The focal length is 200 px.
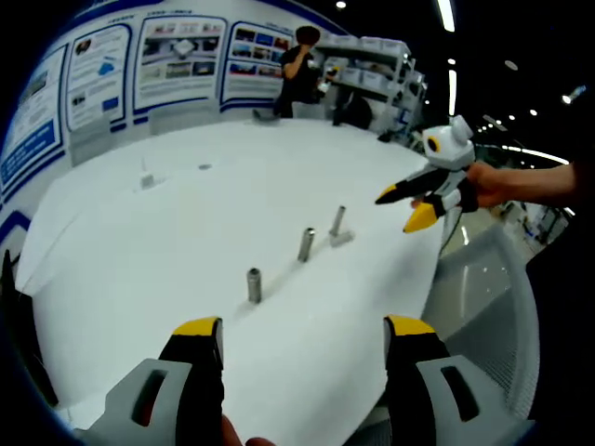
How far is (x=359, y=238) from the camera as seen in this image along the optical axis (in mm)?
364

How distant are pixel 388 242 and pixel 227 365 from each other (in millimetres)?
350

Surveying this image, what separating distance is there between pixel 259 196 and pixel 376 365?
374 mm

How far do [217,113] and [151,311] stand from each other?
3.700 feet

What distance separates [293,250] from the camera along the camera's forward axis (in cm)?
31.1

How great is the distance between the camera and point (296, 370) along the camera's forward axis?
0.17m

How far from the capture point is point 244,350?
17.9 centimetres

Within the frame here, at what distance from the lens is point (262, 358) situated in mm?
177

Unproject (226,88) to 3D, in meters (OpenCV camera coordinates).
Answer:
(-0.856, -1.605, 1.750)

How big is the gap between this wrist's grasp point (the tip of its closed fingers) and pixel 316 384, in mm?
118

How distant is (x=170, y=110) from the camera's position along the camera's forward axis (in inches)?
28.33

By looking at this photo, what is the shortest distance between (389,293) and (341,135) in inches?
44.61

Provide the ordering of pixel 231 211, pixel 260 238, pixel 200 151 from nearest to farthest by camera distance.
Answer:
pixel 260 238
pixel 231 211
pixel 200 151

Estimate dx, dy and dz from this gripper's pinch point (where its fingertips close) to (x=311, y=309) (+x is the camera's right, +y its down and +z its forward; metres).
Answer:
(0.011, 0.046, 0.120)

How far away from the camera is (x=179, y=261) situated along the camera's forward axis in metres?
0.25

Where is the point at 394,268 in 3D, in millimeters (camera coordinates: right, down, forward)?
(166, 73, 315)

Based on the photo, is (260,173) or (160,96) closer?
(260,173)

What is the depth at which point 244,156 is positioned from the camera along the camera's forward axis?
1.918 ft

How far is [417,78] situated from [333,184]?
335.8cm

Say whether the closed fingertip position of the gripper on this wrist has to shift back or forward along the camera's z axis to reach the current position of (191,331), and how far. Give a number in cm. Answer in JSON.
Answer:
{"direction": "back", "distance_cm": 3.9}

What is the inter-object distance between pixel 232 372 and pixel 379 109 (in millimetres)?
2770

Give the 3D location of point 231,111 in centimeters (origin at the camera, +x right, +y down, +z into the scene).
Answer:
(-83.9, -141.7, 201.8)

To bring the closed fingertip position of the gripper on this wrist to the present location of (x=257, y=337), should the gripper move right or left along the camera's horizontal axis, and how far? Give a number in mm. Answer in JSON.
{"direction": "left", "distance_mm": 51}

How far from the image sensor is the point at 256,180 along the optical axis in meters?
0.47

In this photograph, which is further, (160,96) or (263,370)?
(160,96)

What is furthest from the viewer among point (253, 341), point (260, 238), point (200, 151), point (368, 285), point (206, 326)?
point (200, 151)

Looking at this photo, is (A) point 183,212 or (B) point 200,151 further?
(B) point 200,151
